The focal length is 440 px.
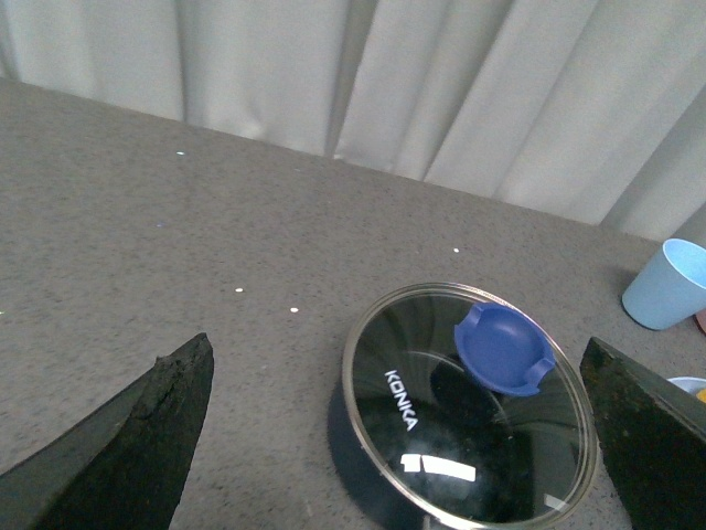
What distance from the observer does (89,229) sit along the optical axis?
40.8 centimetres

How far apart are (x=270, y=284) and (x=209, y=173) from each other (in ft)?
0.57

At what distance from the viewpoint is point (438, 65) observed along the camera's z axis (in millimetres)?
491

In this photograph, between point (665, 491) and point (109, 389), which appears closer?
point (665, 491)

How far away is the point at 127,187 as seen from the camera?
457 mm

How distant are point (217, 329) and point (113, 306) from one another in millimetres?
87

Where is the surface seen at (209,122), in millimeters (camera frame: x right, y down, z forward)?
(-185, -194, 565)

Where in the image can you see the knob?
(502, 348)

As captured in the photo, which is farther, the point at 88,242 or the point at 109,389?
the point at 88,242

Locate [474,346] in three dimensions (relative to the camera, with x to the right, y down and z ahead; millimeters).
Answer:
(70, 42, 253)

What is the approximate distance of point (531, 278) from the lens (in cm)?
51.4

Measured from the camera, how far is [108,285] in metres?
0.37

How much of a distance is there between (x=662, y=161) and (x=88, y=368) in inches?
27.05

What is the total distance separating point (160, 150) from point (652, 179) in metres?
0.64

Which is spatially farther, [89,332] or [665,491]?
[89,332]

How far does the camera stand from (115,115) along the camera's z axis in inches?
21.09

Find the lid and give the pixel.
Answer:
[469, 431]

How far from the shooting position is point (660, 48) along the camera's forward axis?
45.4cm

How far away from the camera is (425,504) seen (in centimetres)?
22.5
